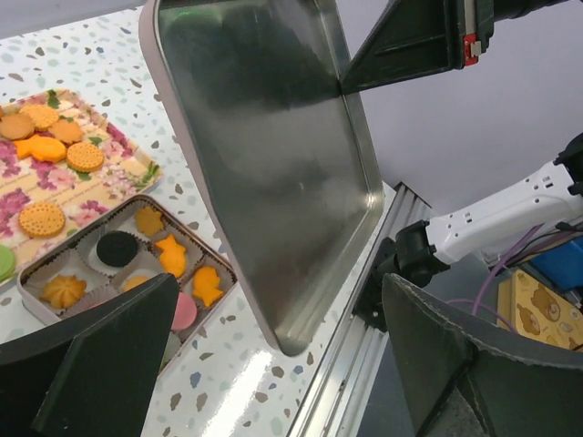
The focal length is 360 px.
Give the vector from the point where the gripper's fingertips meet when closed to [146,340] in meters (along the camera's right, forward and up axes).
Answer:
(-0.042, -0.032, -0.015)

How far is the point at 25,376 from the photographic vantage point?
64 millimetres

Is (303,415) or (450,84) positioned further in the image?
(450,84)

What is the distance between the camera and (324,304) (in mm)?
214

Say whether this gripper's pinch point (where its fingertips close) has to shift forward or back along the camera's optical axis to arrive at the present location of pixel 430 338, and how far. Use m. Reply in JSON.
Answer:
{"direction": "back", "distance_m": 0.052}

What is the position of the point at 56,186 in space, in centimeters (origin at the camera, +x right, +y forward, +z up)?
(-32.3, 47.1, 4.7)

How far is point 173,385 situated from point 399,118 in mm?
659

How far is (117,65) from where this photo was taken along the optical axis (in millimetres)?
642

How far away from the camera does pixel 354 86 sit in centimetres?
27.0

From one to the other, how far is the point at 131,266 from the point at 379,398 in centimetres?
40.3

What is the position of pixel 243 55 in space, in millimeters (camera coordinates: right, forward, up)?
(-27, 180, 84)

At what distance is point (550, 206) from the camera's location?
0.425 metres

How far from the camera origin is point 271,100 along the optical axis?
20.0cm

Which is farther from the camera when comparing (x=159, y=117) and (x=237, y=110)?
(x=159, y=117)

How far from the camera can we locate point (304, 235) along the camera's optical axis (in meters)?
0.218

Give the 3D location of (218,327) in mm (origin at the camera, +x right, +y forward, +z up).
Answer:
(-107, 480, -144)

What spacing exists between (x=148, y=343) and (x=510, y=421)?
10.4 centimetres

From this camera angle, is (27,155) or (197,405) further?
(27,155)

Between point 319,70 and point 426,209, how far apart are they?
2.216 feet

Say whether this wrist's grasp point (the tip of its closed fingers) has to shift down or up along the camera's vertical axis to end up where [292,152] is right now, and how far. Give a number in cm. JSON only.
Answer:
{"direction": "up", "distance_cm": 6.6}

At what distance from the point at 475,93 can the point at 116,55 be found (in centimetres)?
68.0

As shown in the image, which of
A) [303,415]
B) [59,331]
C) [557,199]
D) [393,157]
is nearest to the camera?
[59,331]

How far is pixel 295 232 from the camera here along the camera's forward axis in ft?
0.690

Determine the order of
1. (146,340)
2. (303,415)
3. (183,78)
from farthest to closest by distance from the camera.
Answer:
(303,415) → (183,78) → (146,340)

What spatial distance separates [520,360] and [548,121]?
751 millimetres

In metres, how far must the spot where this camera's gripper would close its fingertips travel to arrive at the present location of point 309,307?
0.069

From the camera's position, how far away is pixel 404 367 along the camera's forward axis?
0.117 meters
